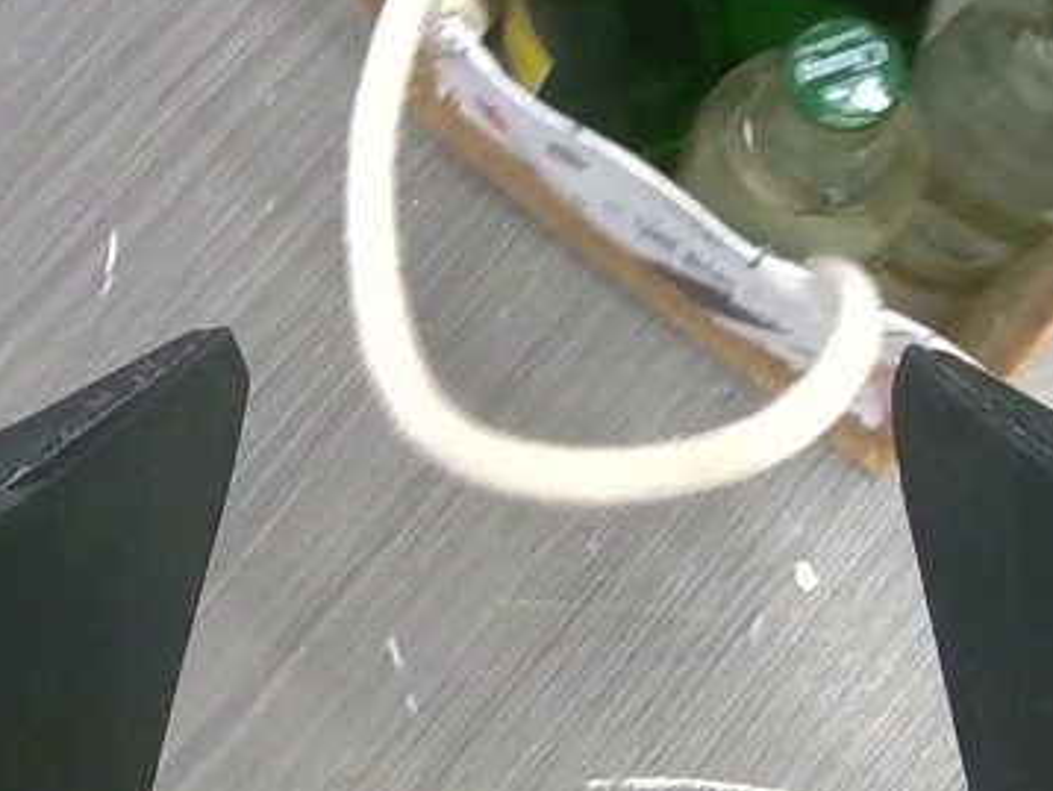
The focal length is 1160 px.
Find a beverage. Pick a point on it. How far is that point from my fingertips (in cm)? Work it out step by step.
Where the fingertips would meet: at (566, 360), depth ~ 14.9 cm
Beverage: at (807, 151), depth ~ 25.9 cm
Forward = object depth - fingertip depth = 25.9 - 14.9 = 11.0 cm
Right of the fingertips ~ 5.3 cm
Down from the fingertips ~ -3.4 cm
Straight-line distance = sqrt(forward**2 + right**2 + down**2) = sqrt(11.0**2 + 5.3**2 + (-3.4)**2) = 12.7 cm
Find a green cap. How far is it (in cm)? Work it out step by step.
Location: (839, 63)
Opposite edges: (786, 74), (904, 74)
Size in pixels = 904 - 786 = 118 px
Physical size ~ 2.5 cm
Distance from the camera = focal length * physical size / size in pixels = 1160 * 2.5 / 118 = 24.6 cm
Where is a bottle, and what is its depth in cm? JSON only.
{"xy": [613, 24], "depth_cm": 29.3}
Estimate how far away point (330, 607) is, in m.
0.385
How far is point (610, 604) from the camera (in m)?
0.381
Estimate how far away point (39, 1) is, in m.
0.450
